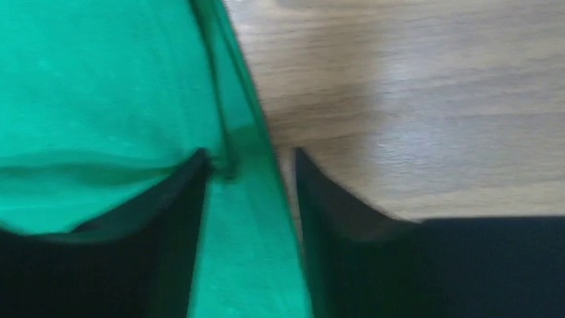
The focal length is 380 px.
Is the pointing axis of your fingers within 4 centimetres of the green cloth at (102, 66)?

no

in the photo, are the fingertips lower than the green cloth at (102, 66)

Yes.

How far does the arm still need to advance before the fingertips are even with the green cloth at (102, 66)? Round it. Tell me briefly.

The approach depth from the fingertips to the green cloth at (102, 66) is about 4 centimetres.

